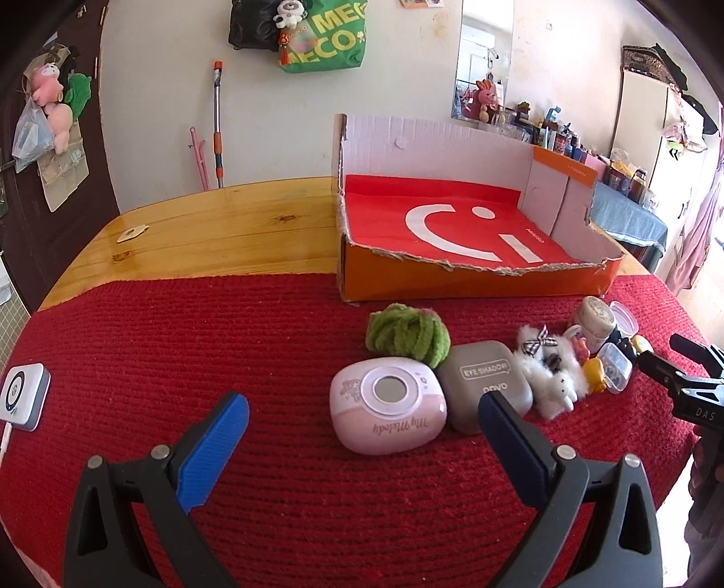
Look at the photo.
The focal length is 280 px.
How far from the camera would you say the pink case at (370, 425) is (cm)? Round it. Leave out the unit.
10
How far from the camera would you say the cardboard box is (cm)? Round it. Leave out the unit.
31
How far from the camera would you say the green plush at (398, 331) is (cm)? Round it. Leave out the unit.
13
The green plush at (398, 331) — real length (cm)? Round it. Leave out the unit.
4
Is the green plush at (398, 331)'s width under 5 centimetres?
Yep
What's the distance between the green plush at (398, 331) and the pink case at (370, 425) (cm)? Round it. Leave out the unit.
5
